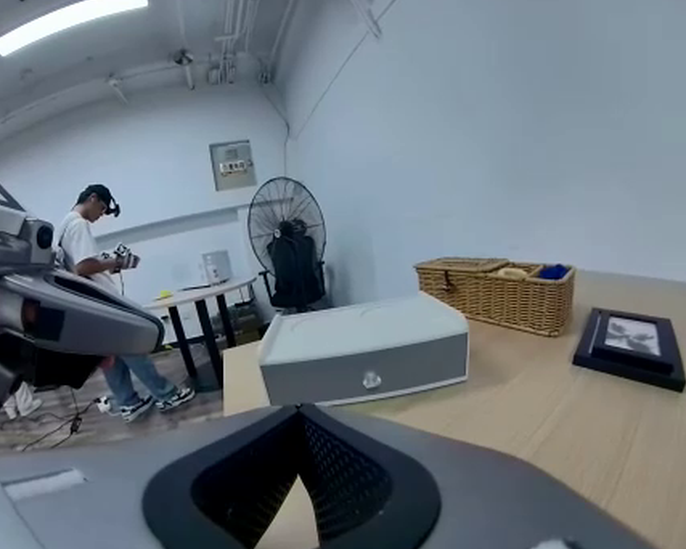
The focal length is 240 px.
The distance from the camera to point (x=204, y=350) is 2.137 meters.
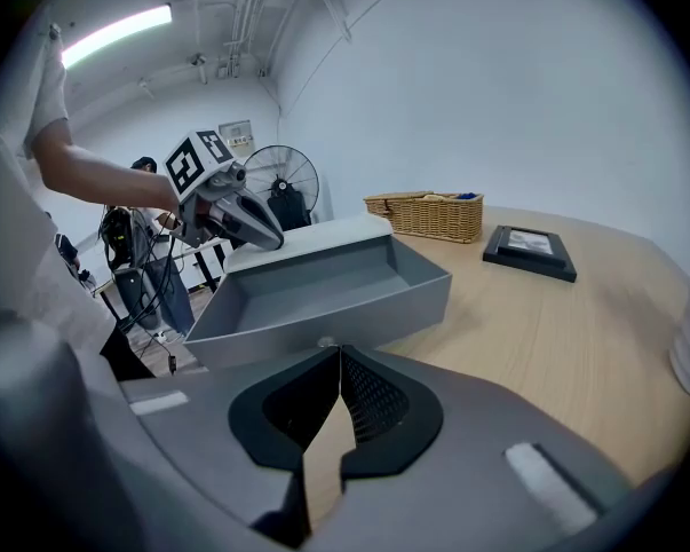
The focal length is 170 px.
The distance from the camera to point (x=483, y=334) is 0.133 meters.
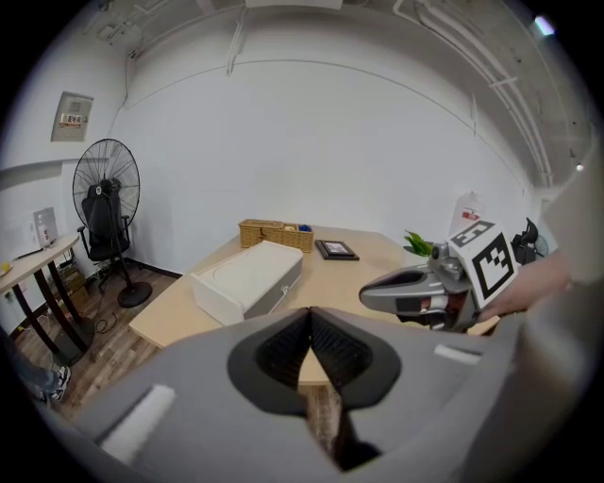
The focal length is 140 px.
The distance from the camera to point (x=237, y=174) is 0.972 meters.
